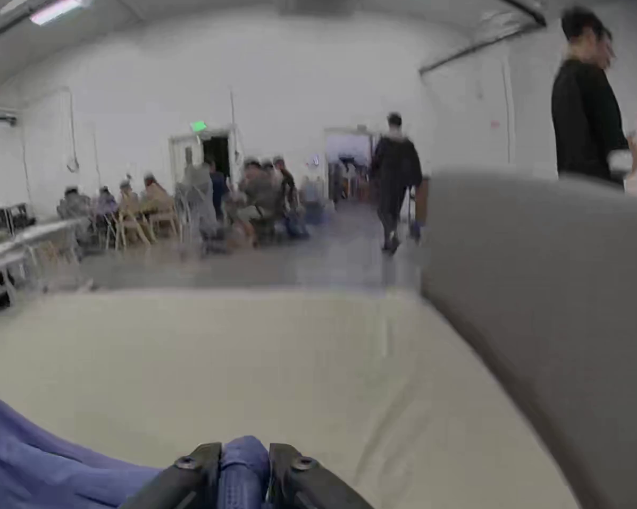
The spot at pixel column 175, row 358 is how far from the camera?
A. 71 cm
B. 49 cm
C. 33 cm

A. 71 cm

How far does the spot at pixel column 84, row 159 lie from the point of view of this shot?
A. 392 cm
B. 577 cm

B. 577 cm

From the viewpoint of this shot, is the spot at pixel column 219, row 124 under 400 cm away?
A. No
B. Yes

A. No

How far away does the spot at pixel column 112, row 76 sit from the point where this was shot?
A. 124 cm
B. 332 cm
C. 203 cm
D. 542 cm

D. 542 cm

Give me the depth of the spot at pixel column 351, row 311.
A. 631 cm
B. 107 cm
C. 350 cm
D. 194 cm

B. 107 cm

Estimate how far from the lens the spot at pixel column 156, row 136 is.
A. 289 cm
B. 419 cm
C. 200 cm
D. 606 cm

D. 606 cm

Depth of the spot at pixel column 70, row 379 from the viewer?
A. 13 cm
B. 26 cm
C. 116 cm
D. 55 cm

D. 55 cm

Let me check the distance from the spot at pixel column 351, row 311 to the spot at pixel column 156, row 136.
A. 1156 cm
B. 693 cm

B. 693 cm

